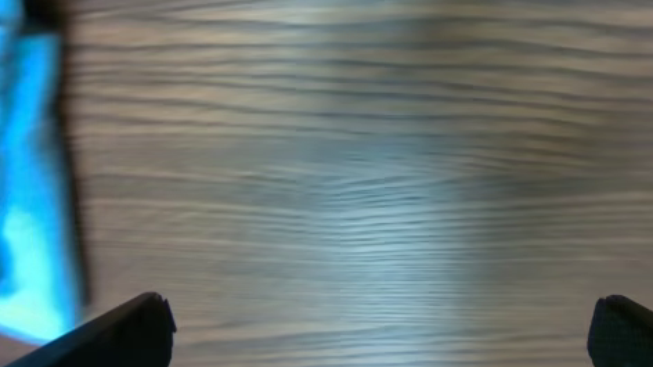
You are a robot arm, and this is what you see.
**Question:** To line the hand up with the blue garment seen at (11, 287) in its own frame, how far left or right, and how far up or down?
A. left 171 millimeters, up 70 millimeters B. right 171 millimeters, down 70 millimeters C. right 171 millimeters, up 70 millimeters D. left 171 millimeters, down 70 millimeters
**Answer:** D.

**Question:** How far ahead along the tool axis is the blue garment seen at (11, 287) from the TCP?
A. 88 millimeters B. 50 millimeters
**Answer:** A.

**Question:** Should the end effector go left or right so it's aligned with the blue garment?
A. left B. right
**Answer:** A.

